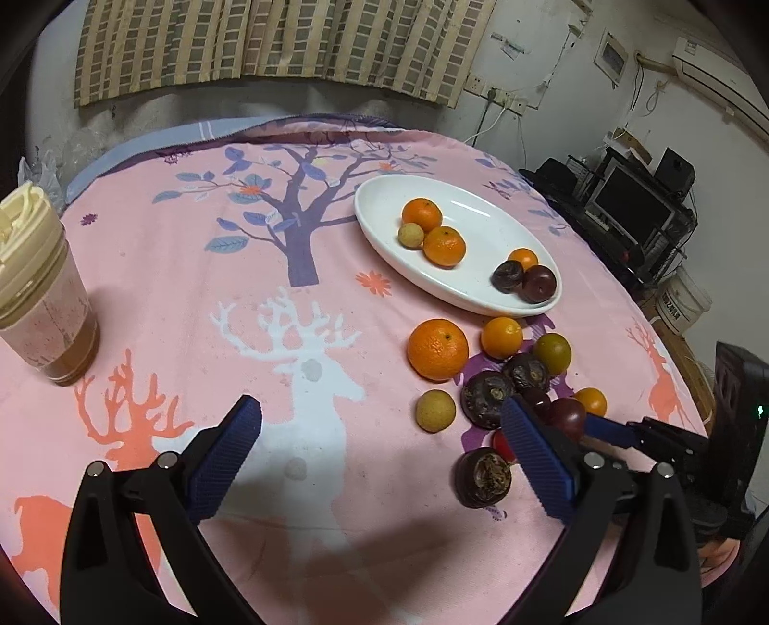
Q1. Considering only width, is the large orange near x=437, y=349 narrow enough to pass between fingers opened to 0.8 in?
A1. No.

Q2. I need the image direction: is the white oval plate near x=480, y=211 up or down from the large orange near x=437, y=349 in this shot?
A2. up

Q3. Is the large orange near x=437, y=349 closer to the camera or farther from it than the white oval plate near x=480, y=211?
A3. closer

